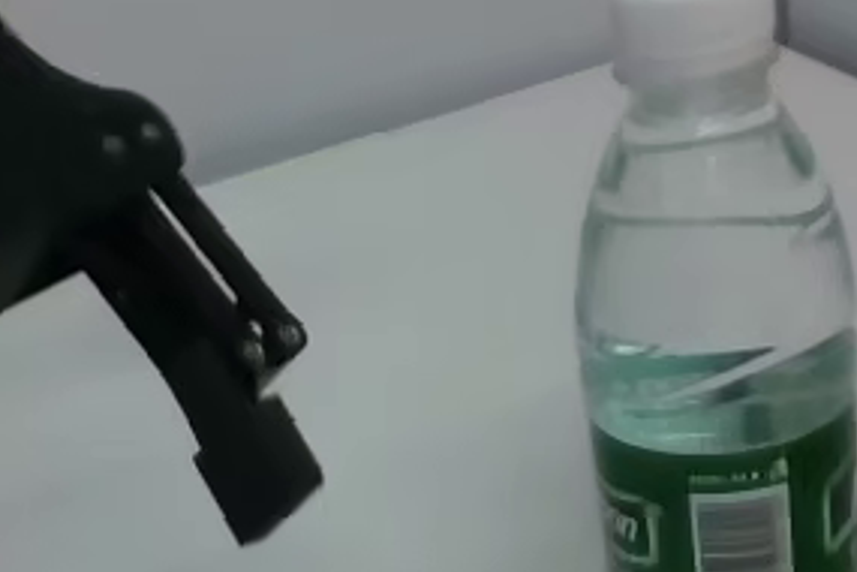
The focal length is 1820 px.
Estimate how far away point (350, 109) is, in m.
0.844
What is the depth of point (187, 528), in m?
0.565
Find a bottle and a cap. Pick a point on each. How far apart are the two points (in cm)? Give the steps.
Bottle: at (717, 266), depth ≈ 38.1 cm
Cap: at (696, 10), depth ≈ 35.8 cm
Offset in the image plane ≈ 4.8 cm
Depth offset = 38.1 - 35.8 = 2.3 cm
Straight-line distance = √(offset in the image plane² + depth offset²) = √(4.8² + 2.3²) = 5.3 cm
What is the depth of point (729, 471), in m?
0.396
